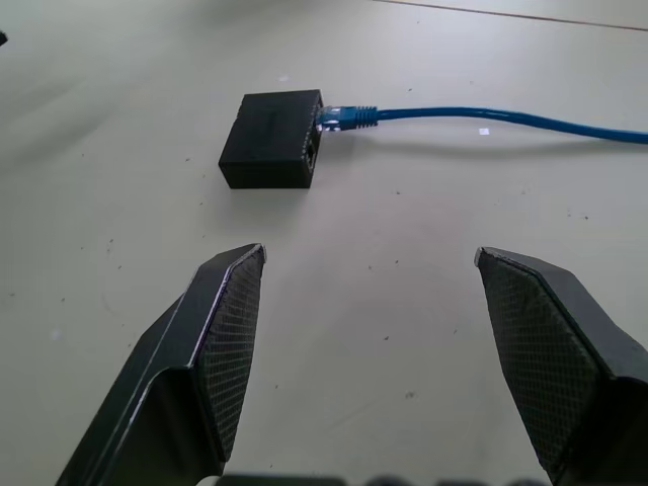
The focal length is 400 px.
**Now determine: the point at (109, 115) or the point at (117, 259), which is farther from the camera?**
The point at (109, 115)

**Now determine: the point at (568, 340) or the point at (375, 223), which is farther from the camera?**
The point at (375, 223)

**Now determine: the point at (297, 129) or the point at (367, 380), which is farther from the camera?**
The point at (297, 129)

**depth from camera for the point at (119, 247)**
0.201 m

